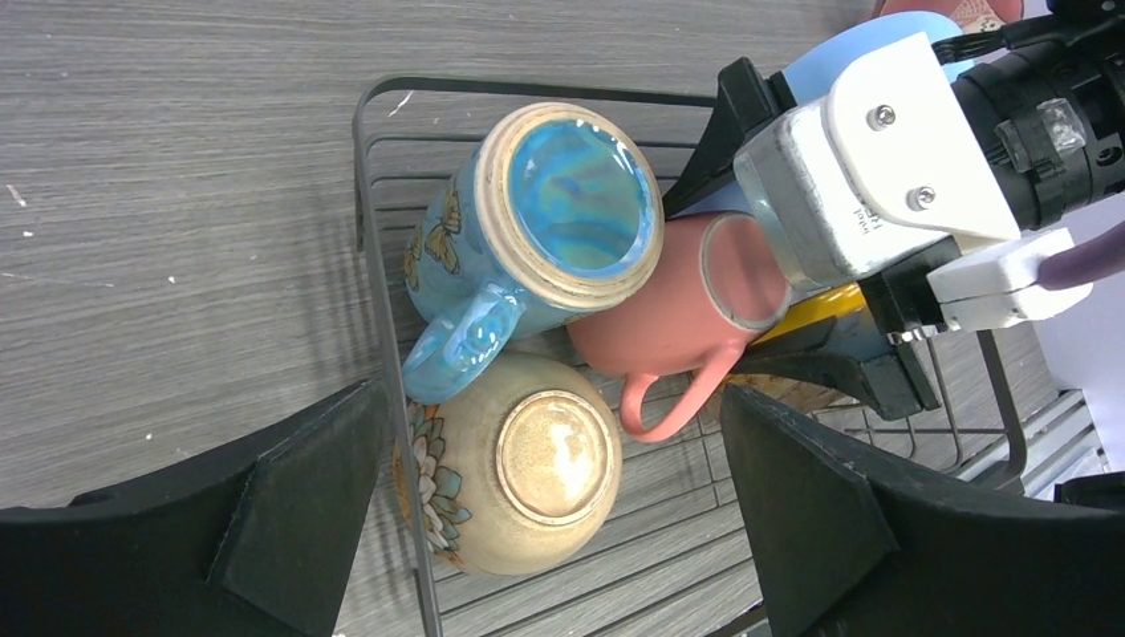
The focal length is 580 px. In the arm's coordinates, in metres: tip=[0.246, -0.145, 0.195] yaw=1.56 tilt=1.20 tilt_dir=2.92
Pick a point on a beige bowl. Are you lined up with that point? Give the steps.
Beige bowl: at (518, 445)
Going straight down, the gripper lands at: (428, 427)
Gap right in the picture ≈ 0.034 m
Gap up in the picture ≈ -0.008 m
Picture right, in the arm's axes = (cos(yaw), sin(yaw)) = (cos(1.56), sin(1.56)) = (0.011, 1.000)
Picture up, in the arm's axes = (-sin(yaw), cos(yaw)) = (-1.000, 0.011)
Move = gap right * picture right + gap up * picture up = 0.034 * (0.011, 1.000) + (-0.008) * (-1.000, 0.011) = (0.008, 0.034) m
New position = tip + move = (0.246, -0.145) + (0.008, 0.034) = (0.254, -0.111) m
Distance to move = sqrt(0.008^2 + 0.034^2) = 0.035 m
Lined up (within 0.02 m)? 0.035 >= 0.02, so no
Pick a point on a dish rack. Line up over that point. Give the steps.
Dish rack: at (392, 125)
Going straight down, the gripper lands at: (428, 427)
Gap right in the picture ≈ -0.018 m
Gap up in the picture ≈ 0.179 m
Picture right, in the arm's axes = (cos(yaw), sin(yaw)) = (cos(1.56), sin(1.56)) = (0.011, 1.000)
Picture up, in the arm's axes = (-sin(yaw), cos(yaw)) = (-1.000, 0.011)
Move = gap right * picture right + gap up * picture up = -0.018 * (0.011, 1.000) + 0.179 * (-1.000, 0.011) = (-0.179, -0.016) m
New position = tip + move = (0.246, -0.145) + (-0.179, -0.016) = (0.067, -0.161) m
Distance to move = sqrt((-0.179)^2 + (-0.016)^2) = 0.180 m
Lined up before the move (within 0.02 m)? 0.180 >= 0.02, so no
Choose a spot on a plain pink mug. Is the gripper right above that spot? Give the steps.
Plain pink mug: at (709, 304)
Going straight down, the gripper lands at: (428, 427)
Gap right in the picture ≈ 0.102 m
Gap up in the picture ≈ 0.051 m
Picture right, in the arm's axes = (cos(yaw), sin(yaw)) = (cos(1.56), sin(1.56)) = (0.011, 1.000)
Picture up, in the arm's axes = (-sin(yaw), cos(yaw)) = (-1.000, 0.011)
Move = gap right * picture right + gap up * picture up = 0.102 * (0.011, 1.000) + 0.051 * (-1.000, 0.011) = (-0.050, 0.103) m
New position = tip + move = (0.246, -0.145) + (-0.050, 0.103) = (0.196, -0.042) m
Distance to move = sqrt((-0.050)^2 + 0.103^2) = 0.114 m
Lined up (within 0.02 m)? 0.114 >= 0.02, so no
